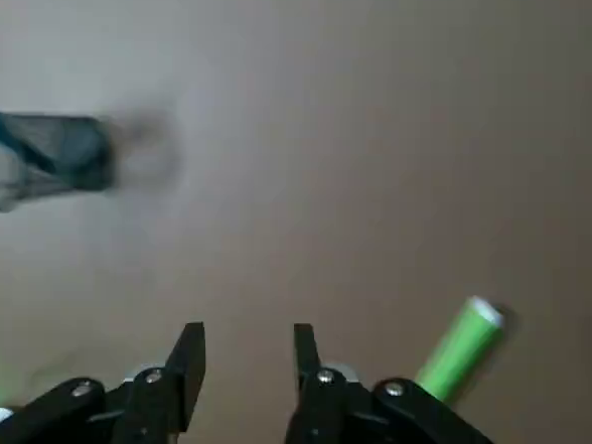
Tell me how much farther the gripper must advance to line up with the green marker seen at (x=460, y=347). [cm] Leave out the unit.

12.6

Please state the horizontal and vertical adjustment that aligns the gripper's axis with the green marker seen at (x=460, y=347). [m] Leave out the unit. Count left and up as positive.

-0.149, -0.067

